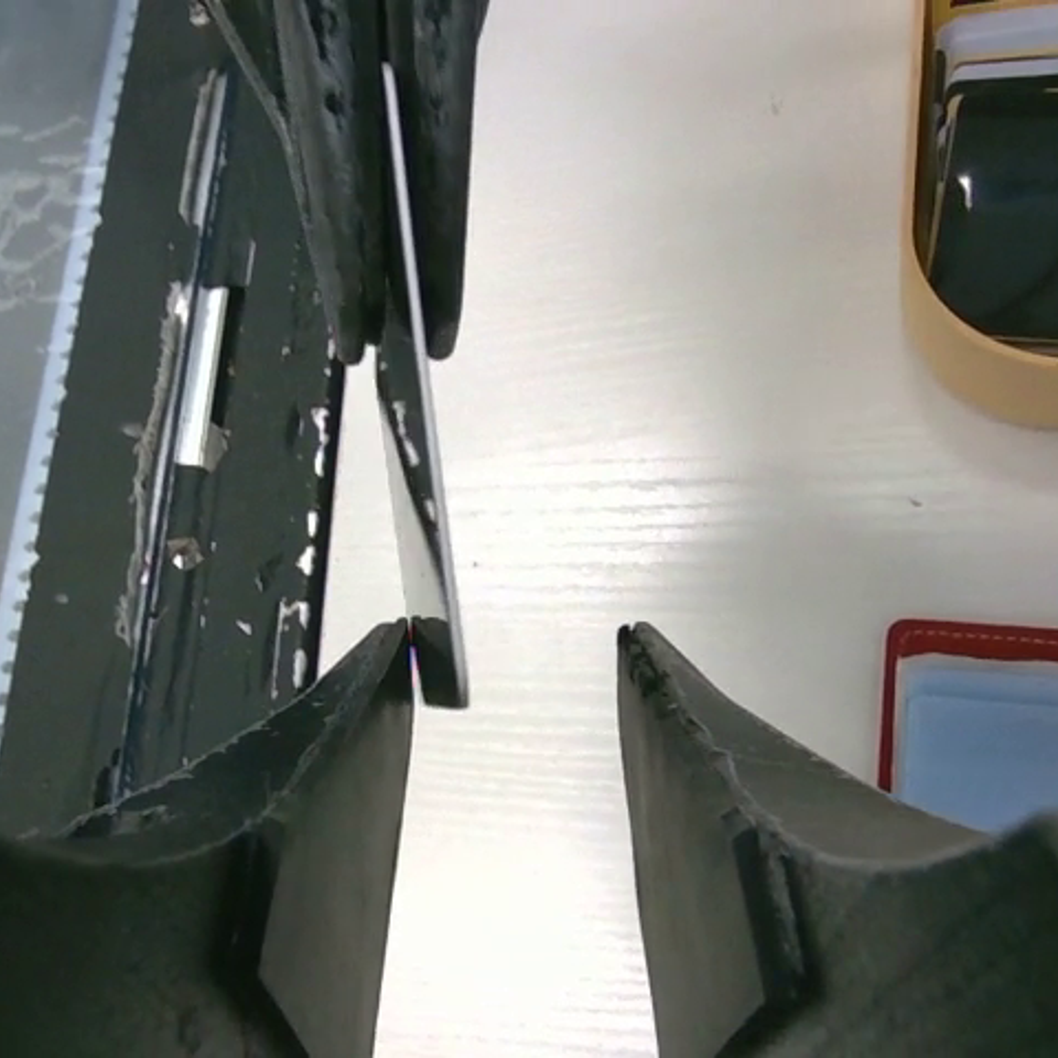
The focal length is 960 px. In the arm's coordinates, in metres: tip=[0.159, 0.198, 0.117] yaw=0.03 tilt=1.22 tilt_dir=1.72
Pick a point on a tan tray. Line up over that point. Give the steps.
Tan tray: at (1037, 391)
Spot straight below the gripper: (648, 723)
Error right in the picture ≈ 0.098 m
Error up in the picture ≈ 0.067 m
Picture right, in the arm's axes = (cos(yaw), sin(yaw)) = (cos(0.03), sin(0.03)) = (1.000, 0.030)
Picture up, in the arm's axes = (-sin(yaw), cos(yaw)) = (-0.030, 1.000)
Move = error right × picture right + error up × picture up = 0.098 × (1.000, 0.030) + 0.067 × (-0.030, 1.000) = (0.096, 0.070) m
New position = tip + move = (0.159, 0.198) + (0.096, 0.070) = (0.255, 0.268) m
Distance to move = √(0.096² + 0.070²) = 0.119 m
Already lined up (within 0.02 m)? 0.119 ≥ 0.02, so no
